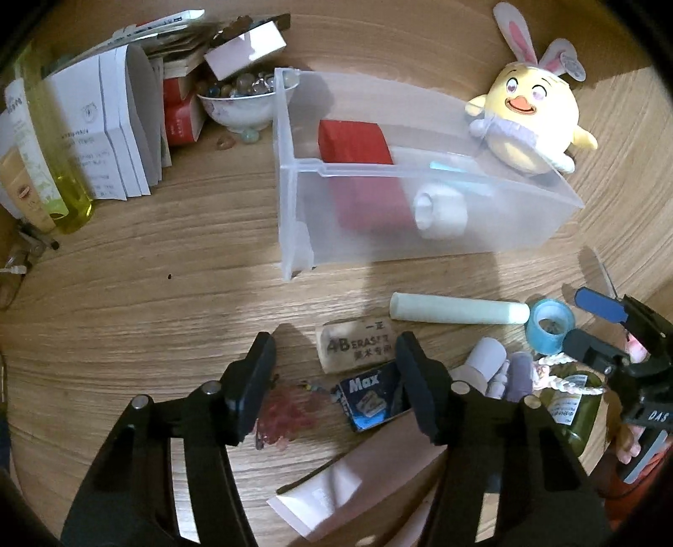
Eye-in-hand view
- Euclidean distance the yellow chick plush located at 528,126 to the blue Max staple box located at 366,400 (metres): 0.362
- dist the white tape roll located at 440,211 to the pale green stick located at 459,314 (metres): 0.062
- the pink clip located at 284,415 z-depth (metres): 0.107
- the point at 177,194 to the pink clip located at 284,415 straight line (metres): 0.182
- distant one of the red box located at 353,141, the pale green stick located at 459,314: red box
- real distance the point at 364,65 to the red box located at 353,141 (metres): 0.179
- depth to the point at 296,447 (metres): 0.101
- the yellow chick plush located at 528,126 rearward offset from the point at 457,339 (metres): 0.083
